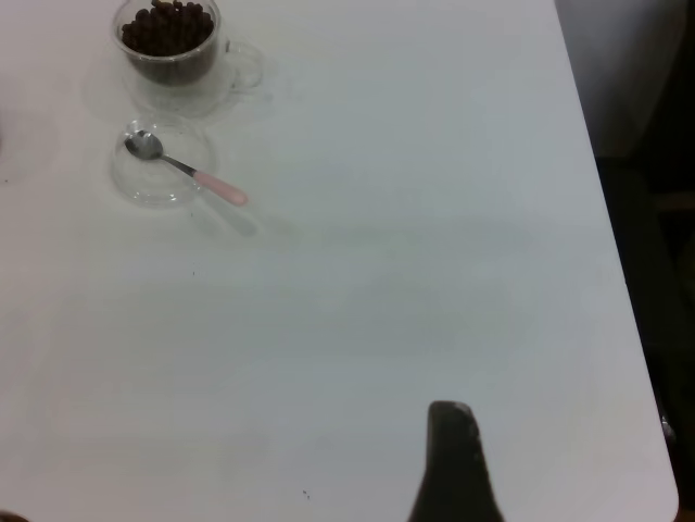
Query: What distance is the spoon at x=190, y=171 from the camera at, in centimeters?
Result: Somewhere near 54.8 centimeters.
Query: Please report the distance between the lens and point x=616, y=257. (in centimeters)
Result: It's 53.2 centimeters away.
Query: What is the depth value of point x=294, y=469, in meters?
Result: Depth: 0.445 meters.
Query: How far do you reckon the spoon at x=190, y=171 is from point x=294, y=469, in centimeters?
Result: About 25.6 centimeters, straight-line.
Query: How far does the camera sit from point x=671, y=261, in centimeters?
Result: Roughly 91.0 centimeters.
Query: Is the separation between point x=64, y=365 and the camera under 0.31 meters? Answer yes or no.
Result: No
